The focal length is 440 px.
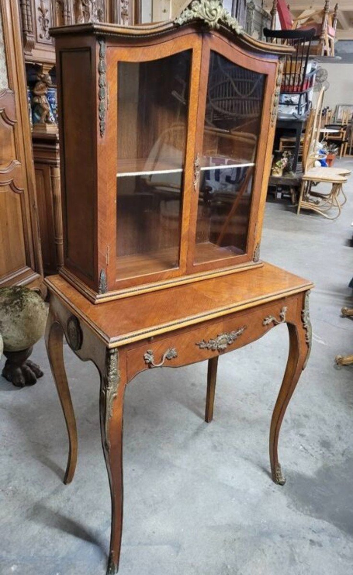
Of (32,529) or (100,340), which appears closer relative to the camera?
(100,340)

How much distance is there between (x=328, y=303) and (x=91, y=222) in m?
2.40

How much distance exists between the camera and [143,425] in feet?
6.16

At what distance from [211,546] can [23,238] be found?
5.92 ft

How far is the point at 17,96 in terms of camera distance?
220cm

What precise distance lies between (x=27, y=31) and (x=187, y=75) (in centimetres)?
182

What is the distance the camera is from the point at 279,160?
18.7 ft

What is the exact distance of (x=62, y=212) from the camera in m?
1.30

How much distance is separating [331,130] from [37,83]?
7.70 meters

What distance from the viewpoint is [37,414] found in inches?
75.2

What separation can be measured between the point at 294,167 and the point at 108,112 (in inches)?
197

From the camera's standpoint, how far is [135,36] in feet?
3.20

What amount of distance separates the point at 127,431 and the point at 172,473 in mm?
285

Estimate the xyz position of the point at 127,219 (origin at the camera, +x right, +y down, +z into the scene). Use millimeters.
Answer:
(-135, -188, 1222)

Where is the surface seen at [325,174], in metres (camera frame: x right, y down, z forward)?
(1.86, -1.41, 5.56)

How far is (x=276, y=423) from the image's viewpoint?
1588 mm

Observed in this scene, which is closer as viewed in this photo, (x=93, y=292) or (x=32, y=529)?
(x=93, y=292)

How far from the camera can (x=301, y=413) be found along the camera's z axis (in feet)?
6.61

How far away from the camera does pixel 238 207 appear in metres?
1.42

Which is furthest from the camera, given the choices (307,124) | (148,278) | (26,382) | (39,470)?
(307,124)

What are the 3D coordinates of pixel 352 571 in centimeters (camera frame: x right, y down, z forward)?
(53, 85, 133)

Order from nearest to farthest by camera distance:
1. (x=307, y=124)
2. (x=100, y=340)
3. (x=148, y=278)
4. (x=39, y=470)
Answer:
1. (x=100, y=340)
2. (x=148, y=278)
3. (x=39, y=470)
4. (x=307, y=124)

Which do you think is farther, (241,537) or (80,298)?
(241,537)
